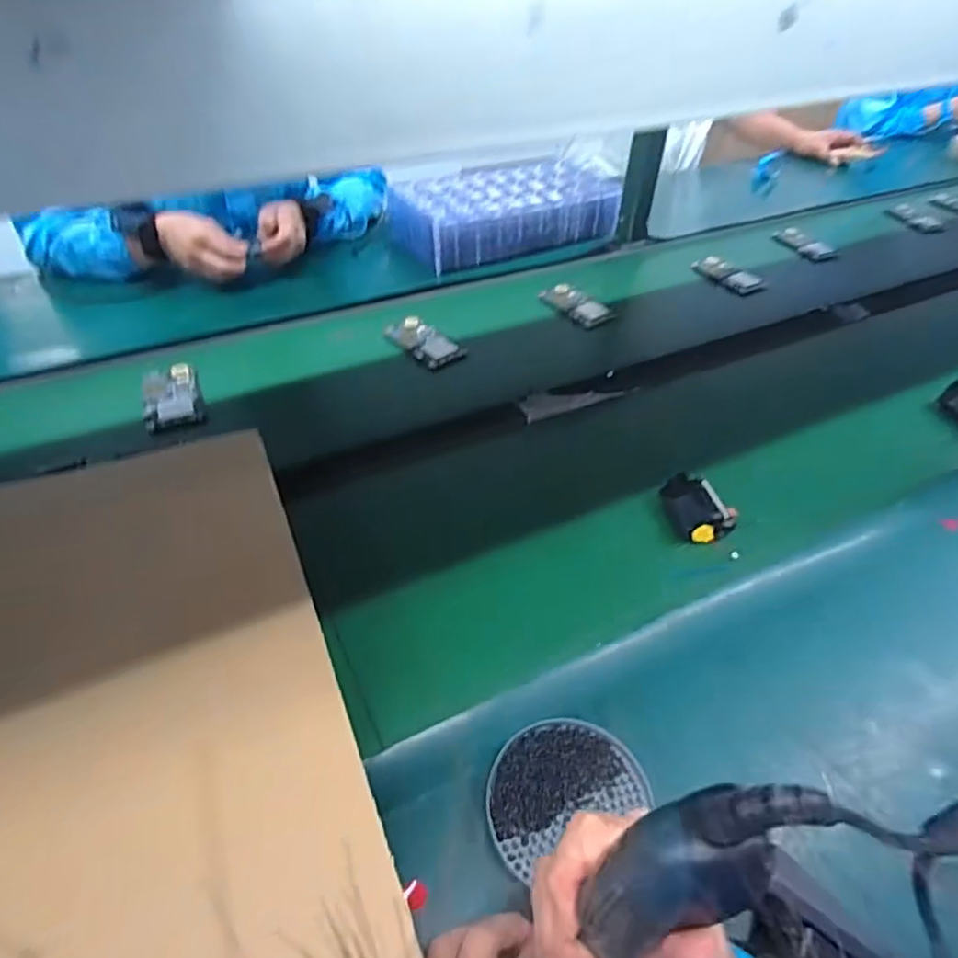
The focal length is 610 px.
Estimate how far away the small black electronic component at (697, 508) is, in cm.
63.6
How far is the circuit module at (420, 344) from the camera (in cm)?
87.5
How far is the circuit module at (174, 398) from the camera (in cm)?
76.4
